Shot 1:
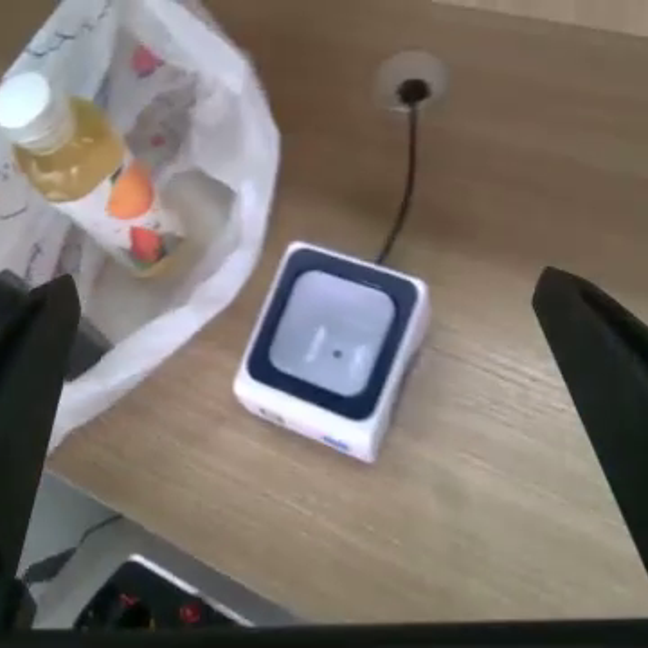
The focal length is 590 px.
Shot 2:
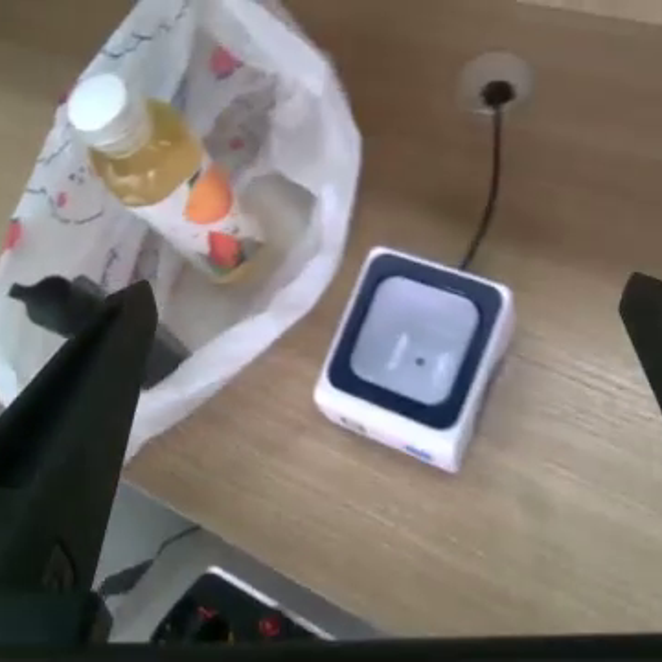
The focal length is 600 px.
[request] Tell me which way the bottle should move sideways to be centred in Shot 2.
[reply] Right.
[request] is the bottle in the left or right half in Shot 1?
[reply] Left.
